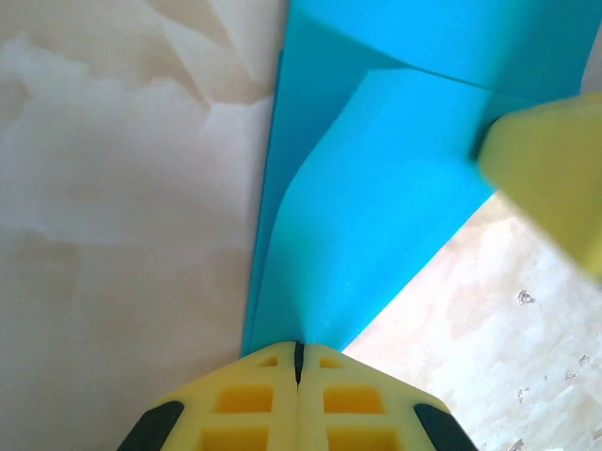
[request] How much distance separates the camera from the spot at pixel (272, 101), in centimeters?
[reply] approximately 7.1 cm
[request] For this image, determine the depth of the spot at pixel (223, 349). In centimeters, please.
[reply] approximately 8.4 cm
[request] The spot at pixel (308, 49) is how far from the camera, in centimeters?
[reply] approximately 6.9 cm
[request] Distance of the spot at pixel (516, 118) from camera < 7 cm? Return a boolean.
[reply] false
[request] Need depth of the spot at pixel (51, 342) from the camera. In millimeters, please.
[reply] approximately 67 mm
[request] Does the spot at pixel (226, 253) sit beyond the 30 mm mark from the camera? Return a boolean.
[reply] true
